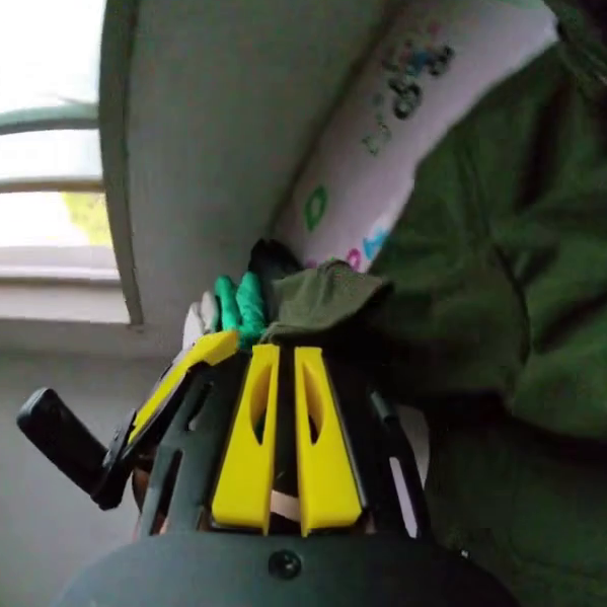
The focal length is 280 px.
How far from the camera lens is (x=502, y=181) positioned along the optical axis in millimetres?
150

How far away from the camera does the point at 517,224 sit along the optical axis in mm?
140

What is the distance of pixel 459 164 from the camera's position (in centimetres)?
17.8

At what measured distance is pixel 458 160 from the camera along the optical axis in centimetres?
17.9

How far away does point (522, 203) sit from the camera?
13.8cm

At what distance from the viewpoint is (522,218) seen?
13.8 cm
